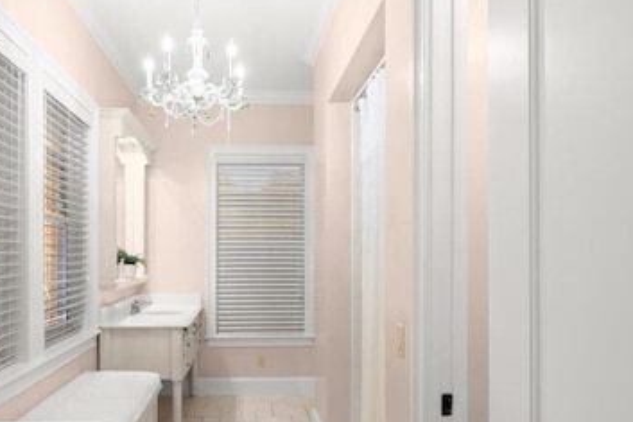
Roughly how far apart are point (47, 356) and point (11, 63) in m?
1.44

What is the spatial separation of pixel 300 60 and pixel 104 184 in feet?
6.10

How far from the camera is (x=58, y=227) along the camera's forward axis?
9.81ft

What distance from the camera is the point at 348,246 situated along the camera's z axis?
12.4 ft

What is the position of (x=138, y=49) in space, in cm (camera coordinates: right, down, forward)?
(-138, -123, 407)

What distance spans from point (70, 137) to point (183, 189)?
1958 millimetres

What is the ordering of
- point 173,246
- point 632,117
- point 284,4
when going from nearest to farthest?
1. point 632,117
2. point 284,4
3. point 173,246

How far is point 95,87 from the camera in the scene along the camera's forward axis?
3643 mm

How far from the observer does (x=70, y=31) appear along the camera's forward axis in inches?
123

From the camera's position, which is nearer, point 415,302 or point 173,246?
point 415,302

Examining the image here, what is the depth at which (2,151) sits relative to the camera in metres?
2.26

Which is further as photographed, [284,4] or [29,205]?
[284,4]

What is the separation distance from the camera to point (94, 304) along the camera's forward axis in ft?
11.3

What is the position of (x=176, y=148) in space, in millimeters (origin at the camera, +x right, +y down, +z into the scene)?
(-1368, -597, 5095)

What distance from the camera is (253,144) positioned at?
17.0ft

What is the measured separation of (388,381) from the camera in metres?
2.16

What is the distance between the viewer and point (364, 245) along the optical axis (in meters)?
3.31

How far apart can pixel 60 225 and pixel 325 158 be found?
1.85 m

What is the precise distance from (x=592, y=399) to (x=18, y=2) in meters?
2.69

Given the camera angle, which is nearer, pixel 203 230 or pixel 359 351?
pixel 359 351

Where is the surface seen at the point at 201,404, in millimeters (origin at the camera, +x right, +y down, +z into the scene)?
(-1050, 1759, 4642)

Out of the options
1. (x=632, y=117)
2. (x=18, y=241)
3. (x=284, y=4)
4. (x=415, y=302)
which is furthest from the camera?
(x=284, y=4)

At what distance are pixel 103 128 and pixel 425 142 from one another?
9.11 ft
